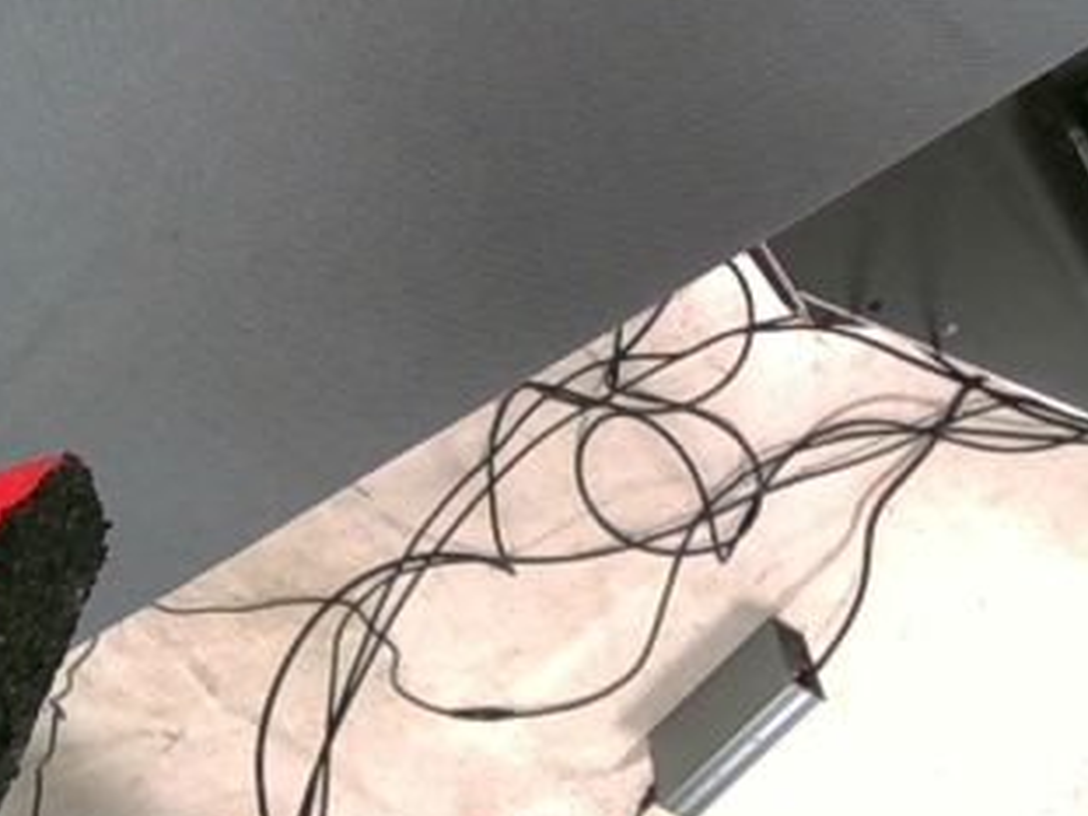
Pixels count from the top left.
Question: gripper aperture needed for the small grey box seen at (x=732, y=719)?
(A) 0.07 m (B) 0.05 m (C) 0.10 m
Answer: C

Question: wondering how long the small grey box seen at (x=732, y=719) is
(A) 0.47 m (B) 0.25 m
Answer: B

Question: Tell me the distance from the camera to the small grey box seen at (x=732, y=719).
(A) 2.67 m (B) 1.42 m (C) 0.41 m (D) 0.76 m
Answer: B

